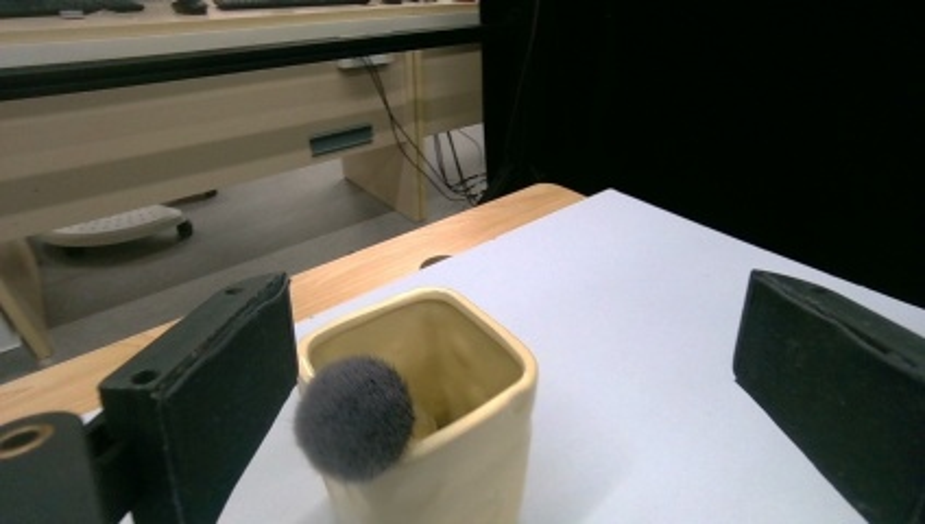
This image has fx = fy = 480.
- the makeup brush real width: 31 millimetres
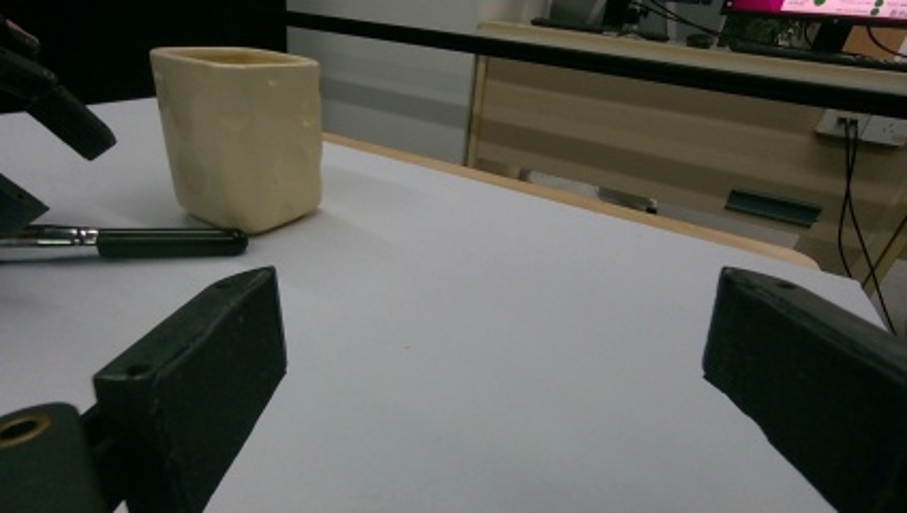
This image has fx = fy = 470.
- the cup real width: 98 millimetres
